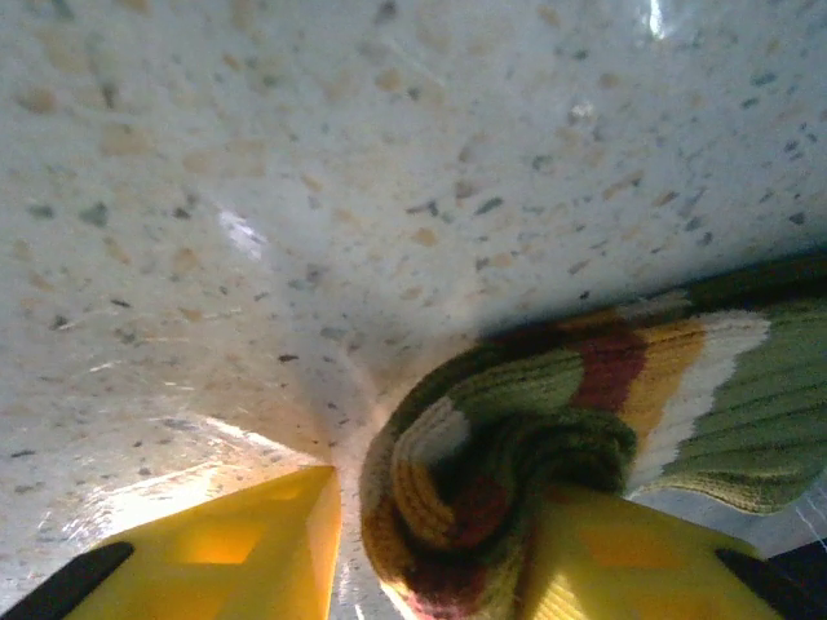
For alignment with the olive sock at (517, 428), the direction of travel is right.
